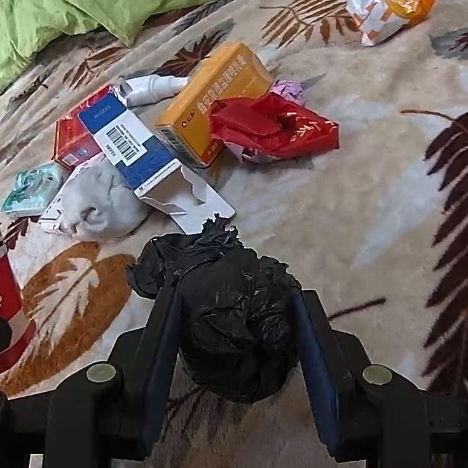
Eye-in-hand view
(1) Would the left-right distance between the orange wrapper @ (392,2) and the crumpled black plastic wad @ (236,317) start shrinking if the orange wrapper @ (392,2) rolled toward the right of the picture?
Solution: No
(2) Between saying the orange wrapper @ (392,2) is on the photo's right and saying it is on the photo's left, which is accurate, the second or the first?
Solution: The first
